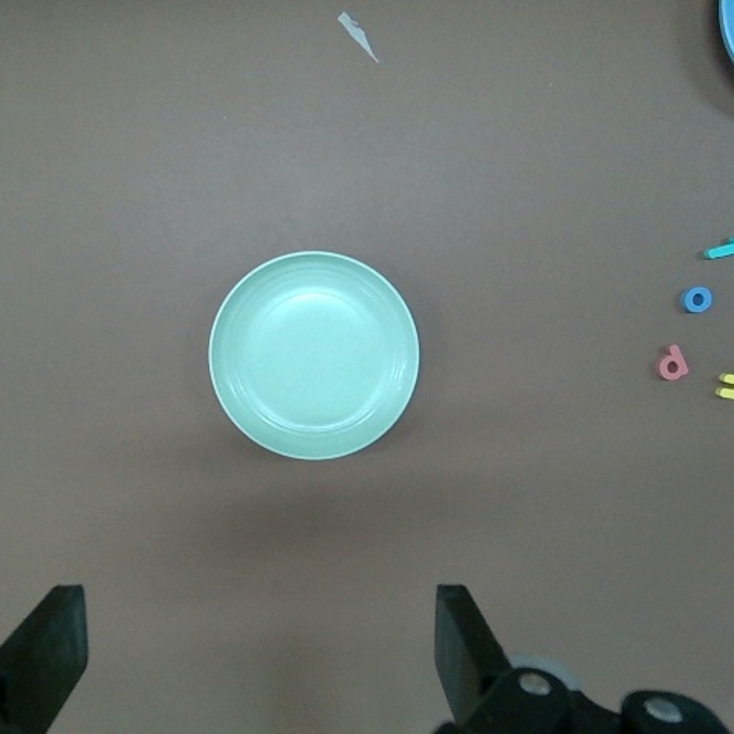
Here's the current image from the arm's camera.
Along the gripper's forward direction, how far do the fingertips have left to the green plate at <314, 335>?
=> Estimated 41.9 cm.
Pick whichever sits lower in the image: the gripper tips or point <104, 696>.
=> Point <104, 696> is lower in the image.
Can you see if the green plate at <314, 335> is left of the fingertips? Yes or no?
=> No.
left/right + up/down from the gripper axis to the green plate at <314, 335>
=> Move the gripper 2.3 cm right and 6.3 cm up.
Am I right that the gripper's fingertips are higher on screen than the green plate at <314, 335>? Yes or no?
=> No.
